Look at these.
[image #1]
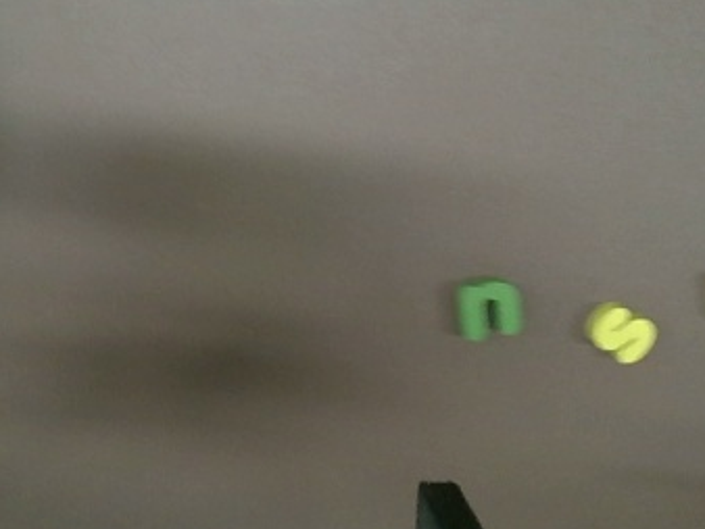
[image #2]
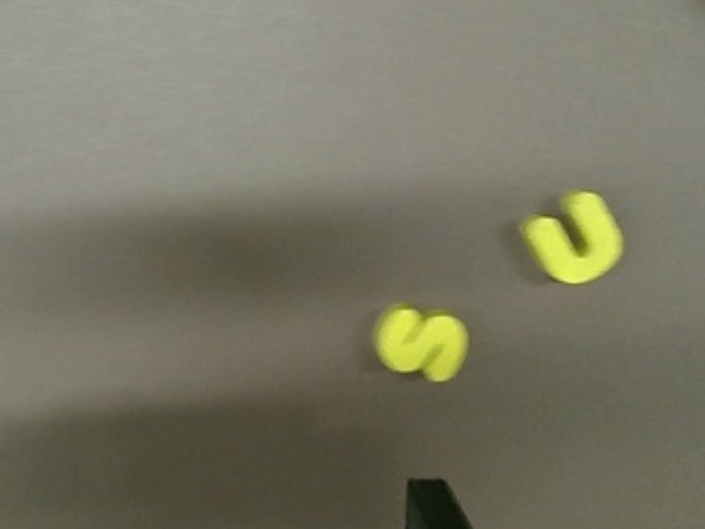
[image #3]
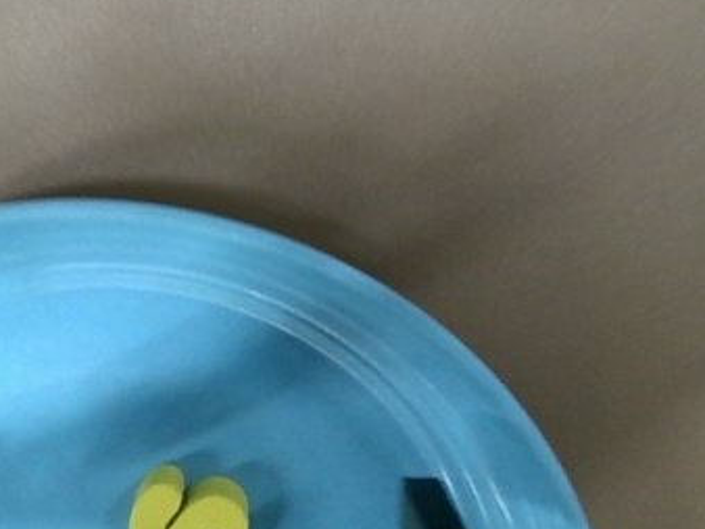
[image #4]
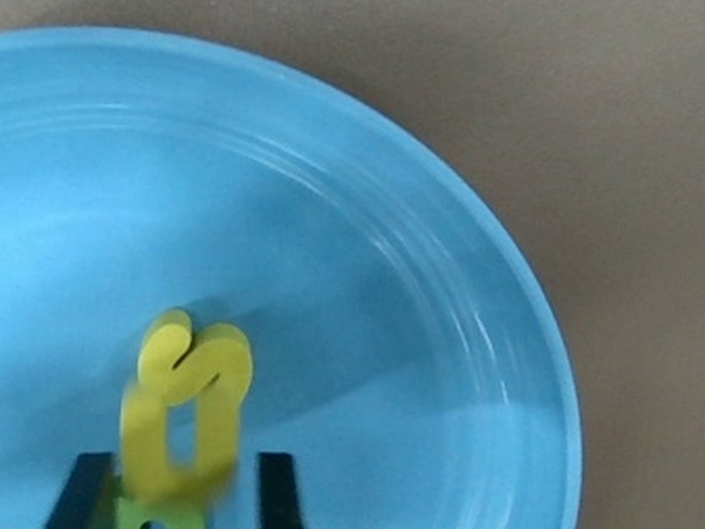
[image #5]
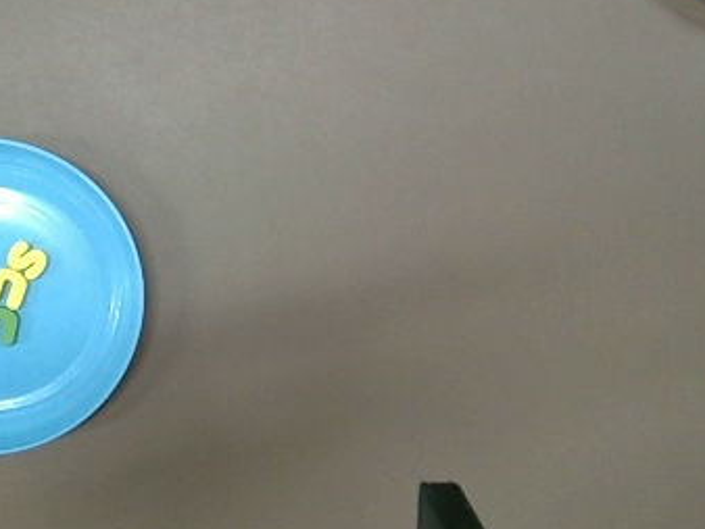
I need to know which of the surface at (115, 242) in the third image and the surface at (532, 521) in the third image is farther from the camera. The surface at (532, 521) in the third image
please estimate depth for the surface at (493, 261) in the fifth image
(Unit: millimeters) 561 mm
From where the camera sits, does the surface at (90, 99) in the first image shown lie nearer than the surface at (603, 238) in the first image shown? Yep
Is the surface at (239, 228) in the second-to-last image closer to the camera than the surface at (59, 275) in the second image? Yep
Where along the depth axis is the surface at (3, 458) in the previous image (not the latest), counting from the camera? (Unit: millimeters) 174 mm
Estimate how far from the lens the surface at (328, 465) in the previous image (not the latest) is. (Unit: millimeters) 188 mm
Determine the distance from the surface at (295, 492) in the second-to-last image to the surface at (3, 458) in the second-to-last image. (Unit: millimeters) 73 mm
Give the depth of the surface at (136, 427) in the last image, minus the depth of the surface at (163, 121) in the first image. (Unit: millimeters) 217 mm
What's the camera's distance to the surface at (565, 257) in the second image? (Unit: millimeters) 252 mm
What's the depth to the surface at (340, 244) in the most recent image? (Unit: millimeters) 539 mm
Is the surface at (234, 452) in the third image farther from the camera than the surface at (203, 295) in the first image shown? Nope
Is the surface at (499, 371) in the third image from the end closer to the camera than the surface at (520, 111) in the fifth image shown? Yep
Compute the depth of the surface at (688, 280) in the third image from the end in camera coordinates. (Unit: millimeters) 179 mm
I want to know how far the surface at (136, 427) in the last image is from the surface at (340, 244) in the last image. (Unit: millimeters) 180 mm
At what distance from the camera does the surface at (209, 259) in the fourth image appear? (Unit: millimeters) 169 mm
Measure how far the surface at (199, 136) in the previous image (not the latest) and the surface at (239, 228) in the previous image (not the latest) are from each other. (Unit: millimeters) 22 mm
